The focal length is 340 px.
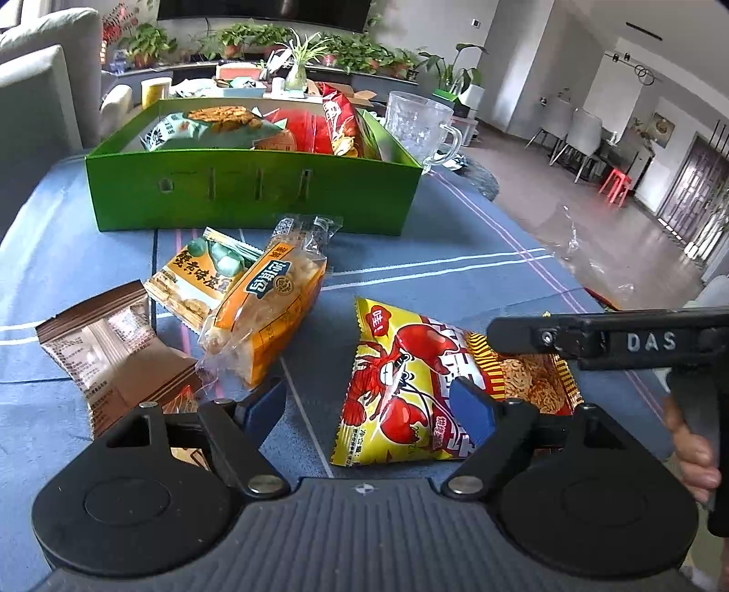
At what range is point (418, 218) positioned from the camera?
0.335 m

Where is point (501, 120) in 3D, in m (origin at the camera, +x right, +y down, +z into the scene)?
(1.704, -2.304, 3.535)

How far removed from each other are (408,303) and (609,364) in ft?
0.482

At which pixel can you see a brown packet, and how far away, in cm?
(105, 355), 12.4 cm

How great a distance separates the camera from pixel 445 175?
455 mm

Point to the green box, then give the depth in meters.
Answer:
(255, 191), 0.240 meters

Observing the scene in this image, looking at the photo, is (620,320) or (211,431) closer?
(211,431)

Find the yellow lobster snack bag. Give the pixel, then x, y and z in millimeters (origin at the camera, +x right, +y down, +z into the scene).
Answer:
(397, 387), at (15, 37, 151)

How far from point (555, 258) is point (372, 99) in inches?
94.44

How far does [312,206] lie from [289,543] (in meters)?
0.248

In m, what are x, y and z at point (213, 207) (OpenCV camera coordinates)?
(-0.117, -0.076, 0.238)

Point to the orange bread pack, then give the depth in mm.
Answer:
(269,310), 151 mm

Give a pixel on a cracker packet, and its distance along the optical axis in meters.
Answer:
(201, 273), 0.194 meters

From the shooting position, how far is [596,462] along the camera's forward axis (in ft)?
0.180

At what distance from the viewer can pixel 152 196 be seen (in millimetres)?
215

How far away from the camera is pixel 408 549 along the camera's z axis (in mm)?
41

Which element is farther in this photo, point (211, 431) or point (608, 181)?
point (608, 181)

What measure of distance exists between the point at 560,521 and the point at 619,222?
4044 millimetres

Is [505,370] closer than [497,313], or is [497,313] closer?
[505,370]

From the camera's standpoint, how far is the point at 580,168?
326.7 centimetres

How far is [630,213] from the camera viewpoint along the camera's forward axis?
11.327ft

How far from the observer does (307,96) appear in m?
1.100
